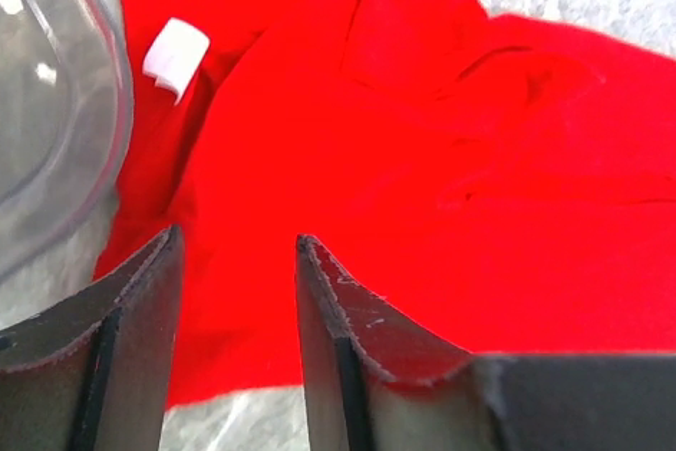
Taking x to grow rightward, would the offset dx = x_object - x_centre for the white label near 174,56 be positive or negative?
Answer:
negative
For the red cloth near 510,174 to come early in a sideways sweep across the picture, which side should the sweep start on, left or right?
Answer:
right
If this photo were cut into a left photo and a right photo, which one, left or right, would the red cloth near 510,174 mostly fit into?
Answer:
right
